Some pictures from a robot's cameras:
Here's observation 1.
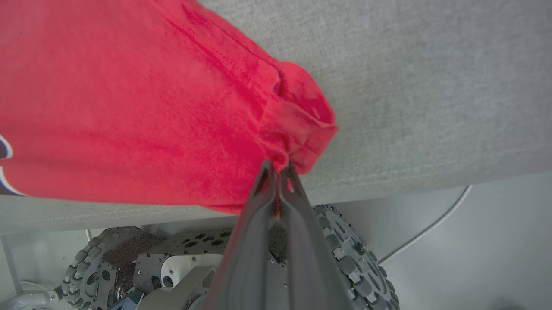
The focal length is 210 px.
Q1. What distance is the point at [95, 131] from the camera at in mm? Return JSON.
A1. {"value_mm": 152}

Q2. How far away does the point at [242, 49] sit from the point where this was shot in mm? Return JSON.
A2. {"value_mm": 121}

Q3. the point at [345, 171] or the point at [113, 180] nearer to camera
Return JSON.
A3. {"value": "point at [345, 171]"}

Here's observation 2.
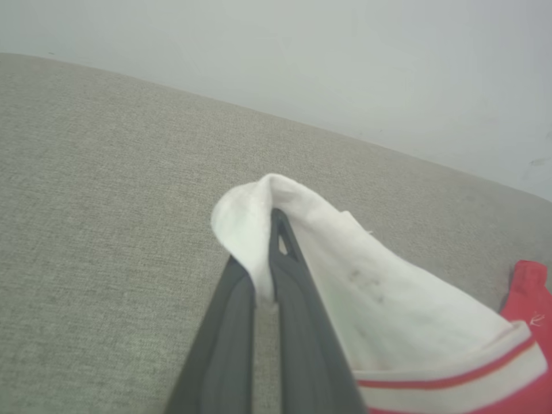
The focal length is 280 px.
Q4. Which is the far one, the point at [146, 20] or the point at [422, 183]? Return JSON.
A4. {"value": "point at [146, 20]"}

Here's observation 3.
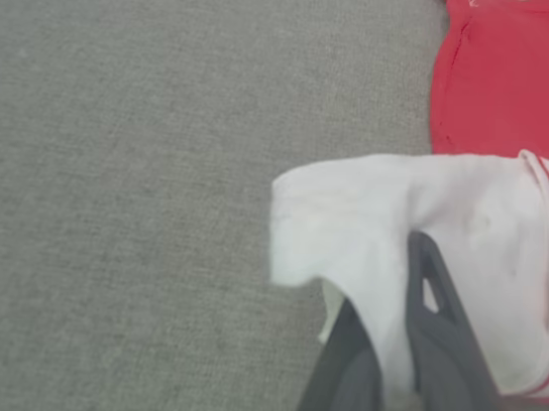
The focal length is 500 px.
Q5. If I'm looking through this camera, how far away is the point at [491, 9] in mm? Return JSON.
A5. {"value_mm": 322}

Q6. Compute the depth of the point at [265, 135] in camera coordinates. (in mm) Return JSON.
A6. {"value_mm": 234}

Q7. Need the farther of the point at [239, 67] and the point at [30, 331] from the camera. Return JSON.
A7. {"value": "point at [239, 67]"}

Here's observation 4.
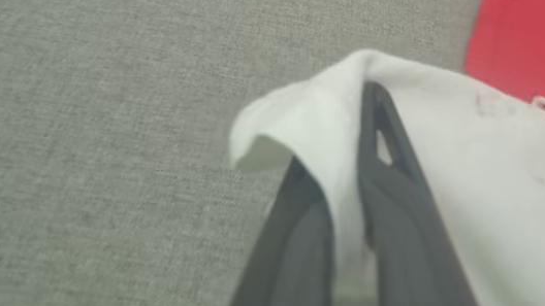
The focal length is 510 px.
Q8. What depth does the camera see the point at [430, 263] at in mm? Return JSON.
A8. {"value_mm": 66}

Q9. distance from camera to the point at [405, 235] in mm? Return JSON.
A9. {"value_mm": 69}

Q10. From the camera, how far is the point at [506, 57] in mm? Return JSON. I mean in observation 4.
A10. {"value_mm": 243}

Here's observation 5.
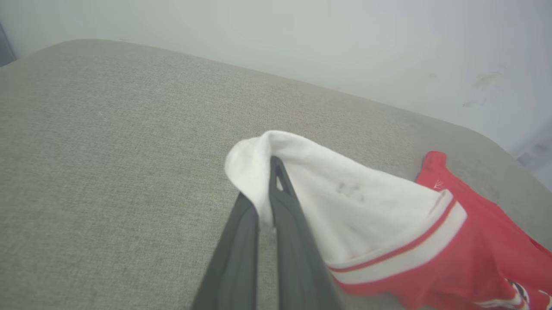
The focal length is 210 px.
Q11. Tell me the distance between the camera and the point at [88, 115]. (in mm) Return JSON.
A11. {"value_mm": 228}

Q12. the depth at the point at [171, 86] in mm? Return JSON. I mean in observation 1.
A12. {"value_mm": 134}

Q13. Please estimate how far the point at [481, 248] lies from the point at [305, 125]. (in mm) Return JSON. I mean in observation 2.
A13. {"value_mm": 275}

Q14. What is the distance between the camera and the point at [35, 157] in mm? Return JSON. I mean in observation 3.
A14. {"value_mm": 222}

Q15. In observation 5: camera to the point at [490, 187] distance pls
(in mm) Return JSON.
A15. {"value_mm": 339}

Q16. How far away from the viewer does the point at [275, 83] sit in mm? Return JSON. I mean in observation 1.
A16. {"value_mm": 116}

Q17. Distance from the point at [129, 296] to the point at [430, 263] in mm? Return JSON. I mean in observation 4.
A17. {"value_mm": 122}

